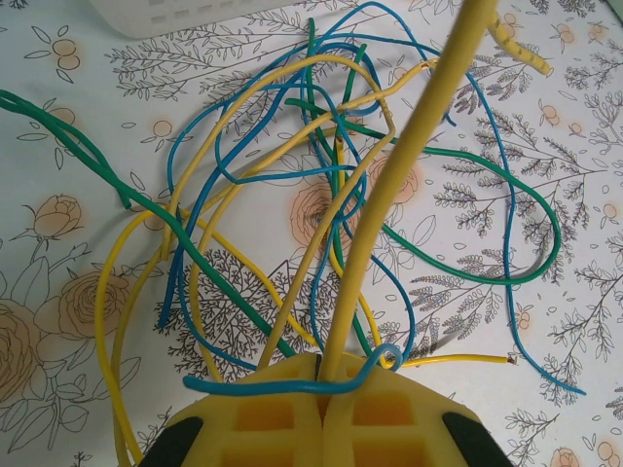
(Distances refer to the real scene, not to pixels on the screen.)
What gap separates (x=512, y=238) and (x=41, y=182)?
0.743 feet

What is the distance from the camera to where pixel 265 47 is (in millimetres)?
198

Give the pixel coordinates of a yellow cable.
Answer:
(397,195)

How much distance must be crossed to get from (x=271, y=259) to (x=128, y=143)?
0.082 m

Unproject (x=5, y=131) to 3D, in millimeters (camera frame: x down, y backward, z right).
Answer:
(-43, -159, -131)

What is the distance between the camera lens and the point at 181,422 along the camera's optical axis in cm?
6.3

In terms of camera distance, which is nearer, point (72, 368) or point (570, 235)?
point (72, 368)

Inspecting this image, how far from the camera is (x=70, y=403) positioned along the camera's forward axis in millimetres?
140

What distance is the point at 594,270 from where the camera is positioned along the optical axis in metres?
0.209

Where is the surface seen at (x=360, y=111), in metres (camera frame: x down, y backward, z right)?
(-0.065, -0.199, 0.024)

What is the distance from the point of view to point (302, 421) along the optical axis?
0.063 metres

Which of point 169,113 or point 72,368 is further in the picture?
point 169,113

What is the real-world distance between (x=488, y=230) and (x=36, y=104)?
8.80 inches

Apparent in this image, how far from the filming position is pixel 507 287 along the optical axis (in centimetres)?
19.4

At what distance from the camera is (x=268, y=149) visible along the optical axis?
0.602 feet

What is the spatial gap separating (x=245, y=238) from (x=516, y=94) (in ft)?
0.612

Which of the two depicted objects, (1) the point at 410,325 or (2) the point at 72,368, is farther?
(1) the point at 410,325

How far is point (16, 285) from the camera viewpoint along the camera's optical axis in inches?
5.73
